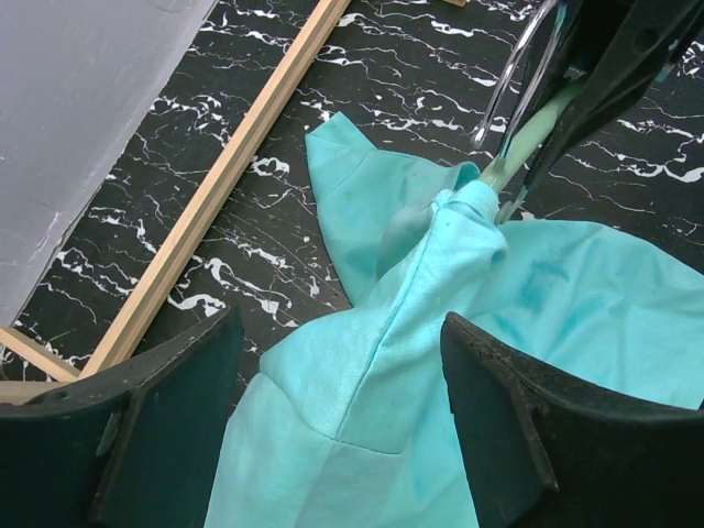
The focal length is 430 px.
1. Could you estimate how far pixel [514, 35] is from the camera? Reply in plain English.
Somewhere near 50.3 centimeters.
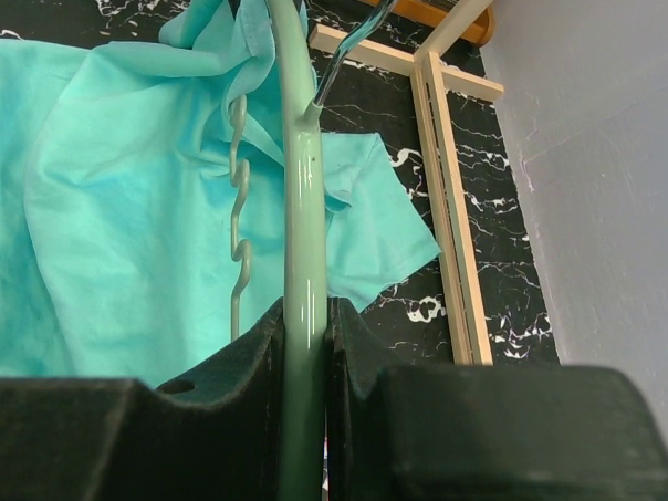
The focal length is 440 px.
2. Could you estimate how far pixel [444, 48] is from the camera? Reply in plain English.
Somewhere near 49.1 centimeters.
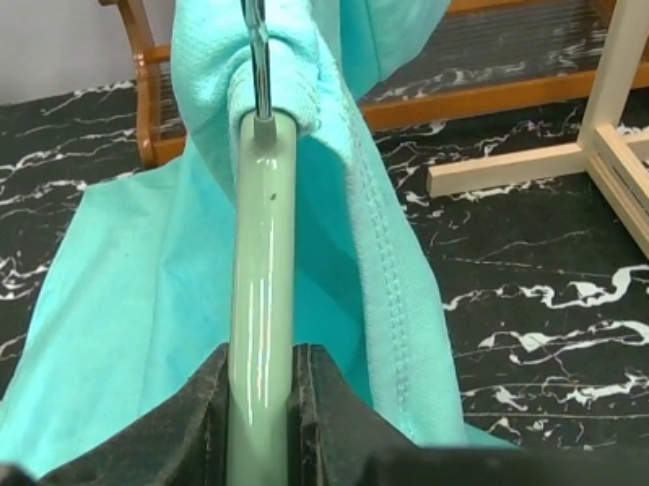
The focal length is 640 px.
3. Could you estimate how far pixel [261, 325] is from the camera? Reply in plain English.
Somewhere near 11.4 centimeters.
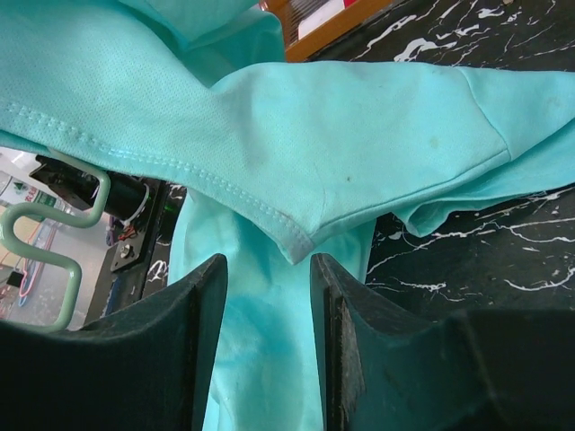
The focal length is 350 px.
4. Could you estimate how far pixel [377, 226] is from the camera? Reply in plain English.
Somewhere near 25.2 centimeters.
